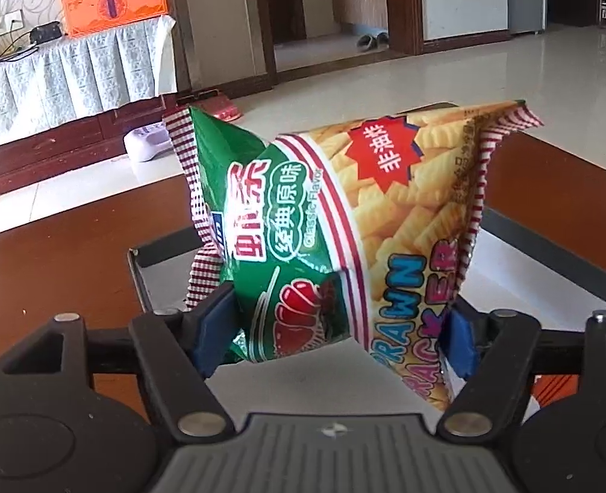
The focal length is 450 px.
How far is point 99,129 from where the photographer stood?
5.199 ft

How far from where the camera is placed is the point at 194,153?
0.143 metres

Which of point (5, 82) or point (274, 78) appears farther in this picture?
point (274, 78)

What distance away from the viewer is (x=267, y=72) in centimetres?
212.0

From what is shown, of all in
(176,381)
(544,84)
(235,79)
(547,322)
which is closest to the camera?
(176,381)

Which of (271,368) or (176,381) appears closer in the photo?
(176,381)

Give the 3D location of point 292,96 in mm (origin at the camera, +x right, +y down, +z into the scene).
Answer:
(-55, -703, 2034)

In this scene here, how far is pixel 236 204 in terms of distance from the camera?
0.410 ft

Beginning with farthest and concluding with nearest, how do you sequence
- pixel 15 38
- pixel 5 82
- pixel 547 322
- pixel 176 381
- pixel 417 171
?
1. pixel 15 38
2. pixel 5 82
3. pixel 547 322
4. pixel 417 171
5. pixel 176 381

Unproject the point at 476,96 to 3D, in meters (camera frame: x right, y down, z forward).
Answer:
(0.742, -0.629, 1.744)

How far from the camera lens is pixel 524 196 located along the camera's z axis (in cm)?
29.1

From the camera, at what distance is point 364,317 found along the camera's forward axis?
11.5cm

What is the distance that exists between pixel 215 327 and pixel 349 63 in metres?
2.574

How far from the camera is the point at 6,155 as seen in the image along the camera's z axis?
147.0cm

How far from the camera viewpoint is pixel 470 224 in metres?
0.111

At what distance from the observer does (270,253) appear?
0.121 meters

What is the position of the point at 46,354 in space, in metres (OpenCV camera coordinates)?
(-0.056, 0.025, 0.084)

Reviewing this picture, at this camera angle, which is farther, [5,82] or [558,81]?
[558,81]

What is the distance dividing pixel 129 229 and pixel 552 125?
1.577 m

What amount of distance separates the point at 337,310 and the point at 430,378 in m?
0.035

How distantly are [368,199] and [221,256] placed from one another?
5.5cm

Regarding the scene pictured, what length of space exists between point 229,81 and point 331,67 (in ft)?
2.080

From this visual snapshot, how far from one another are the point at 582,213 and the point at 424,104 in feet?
5.263
